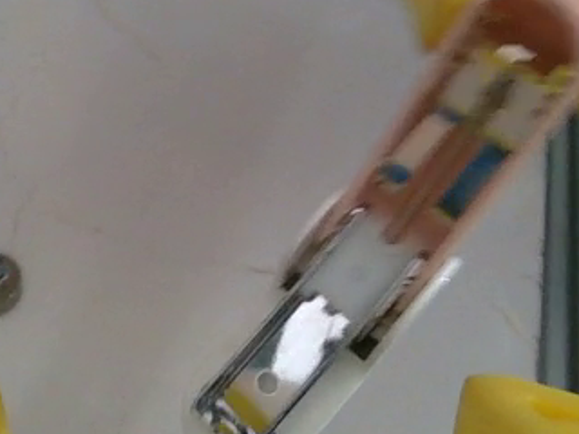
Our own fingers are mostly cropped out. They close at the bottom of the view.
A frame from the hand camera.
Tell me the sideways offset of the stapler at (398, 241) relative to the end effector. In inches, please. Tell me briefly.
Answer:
1.3 inches right, approximately.
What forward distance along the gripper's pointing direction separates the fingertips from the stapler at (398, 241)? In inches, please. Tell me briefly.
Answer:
Roughly 1.8 inches.
